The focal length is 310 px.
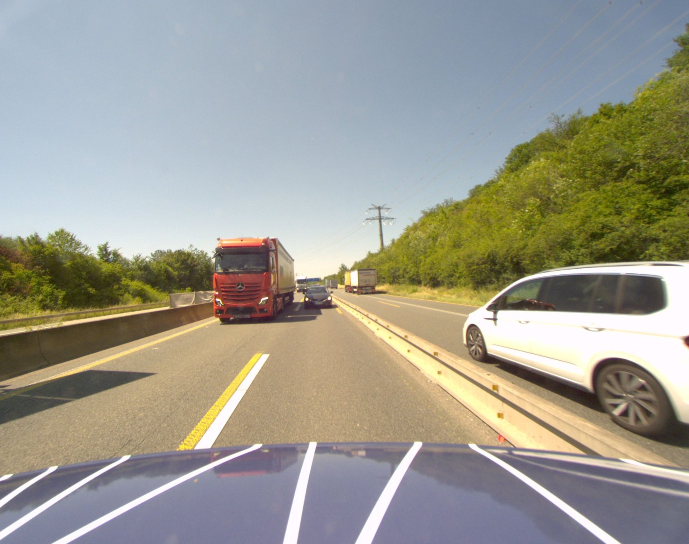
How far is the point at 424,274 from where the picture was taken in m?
33.1

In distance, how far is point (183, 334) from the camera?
10.8 metres

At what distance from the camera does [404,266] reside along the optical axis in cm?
4329

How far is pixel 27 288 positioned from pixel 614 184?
49.0 m

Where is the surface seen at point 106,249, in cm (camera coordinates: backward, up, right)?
(-4792, 375, -3952)

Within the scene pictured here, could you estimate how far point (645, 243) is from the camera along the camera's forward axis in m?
13.9

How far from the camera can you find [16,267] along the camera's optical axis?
29.6 m

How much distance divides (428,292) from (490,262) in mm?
10239

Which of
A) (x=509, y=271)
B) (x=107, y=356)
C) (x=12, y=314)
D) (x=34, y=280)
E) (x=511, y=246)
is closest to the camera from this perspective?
(x=107, y=356)

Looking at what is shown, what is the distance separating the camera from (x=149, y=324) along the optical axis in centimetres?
1049

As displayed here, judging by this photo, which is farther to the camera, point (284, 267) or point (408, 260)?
point (408, 260)

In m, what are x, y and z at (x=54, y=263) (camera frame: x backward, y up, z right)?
(-33.39, 1.04, -34.32)

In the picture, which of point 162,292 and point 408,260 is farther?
point 162,292

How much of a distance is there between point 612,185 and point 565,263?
12.9 ft

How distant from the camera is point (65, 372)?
5.90 m

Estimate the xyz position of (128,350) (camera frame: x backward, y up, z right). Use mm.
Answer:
(-8205, -2238, -6202)

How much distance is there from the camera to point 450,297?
2363cm

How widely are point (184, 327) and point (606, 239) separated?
18415 mm

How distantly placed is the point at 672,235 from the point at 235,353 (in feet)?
50.7

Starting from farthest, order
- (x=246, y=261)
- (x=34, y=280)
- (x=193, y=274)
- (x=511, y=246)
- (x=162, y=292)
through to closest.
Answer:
(x=193, y=274) → (x=162, y=292) → (x=34, y=280) → (x=511, y=246) → (x=246, y=261)

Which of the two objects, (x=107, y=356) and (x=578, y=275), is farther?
(x=578, y=275)

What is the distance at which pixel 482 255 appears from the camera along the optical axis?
896 inches

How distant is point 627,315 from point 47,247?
158ft
